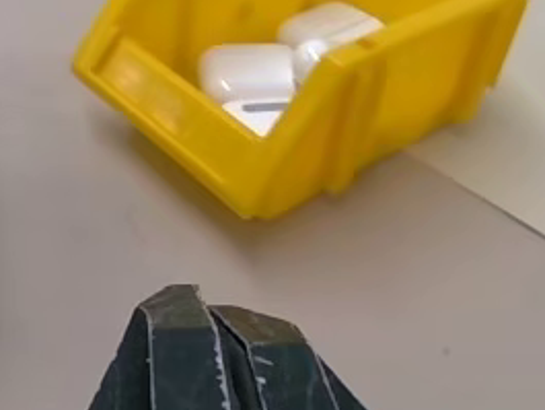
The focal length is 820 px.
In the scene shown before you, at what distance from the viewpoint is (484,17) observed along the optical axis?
0.349 meters

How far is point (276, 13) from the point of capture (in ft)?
1.356

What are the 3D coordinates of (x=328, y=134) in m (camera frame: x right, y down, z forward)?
(0.020, -0.026, 0.317)

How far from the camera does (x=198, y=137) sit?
1.024ft

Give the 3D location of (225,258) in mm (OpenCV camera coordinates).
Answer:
(-19, 21, 316)

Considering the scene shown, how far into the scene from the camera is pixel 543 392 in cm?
29.0

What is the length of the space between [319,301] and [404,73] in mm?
95

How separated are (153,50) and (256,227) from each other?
0.309 feet

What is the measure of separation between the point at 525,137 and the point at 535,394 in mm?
155

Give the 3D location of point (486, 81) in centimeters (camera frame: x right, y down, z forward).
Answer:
(9.3, -5.4, 38.5)

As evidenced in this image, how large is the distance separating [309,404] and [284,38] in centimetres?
33.7

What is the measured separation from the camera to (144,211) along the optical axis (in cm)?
33.3

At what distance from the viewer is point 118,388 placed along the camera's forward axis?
7.0cm

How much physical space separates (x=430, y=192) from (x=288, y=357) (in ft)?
0.976

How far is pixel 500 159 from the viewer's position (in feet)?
1.283

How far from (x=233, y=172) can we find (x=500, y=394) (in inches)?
4.77

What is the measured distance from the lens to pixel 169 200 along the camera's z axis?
1.114ft

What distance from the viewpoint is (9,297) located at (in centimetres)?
28.8
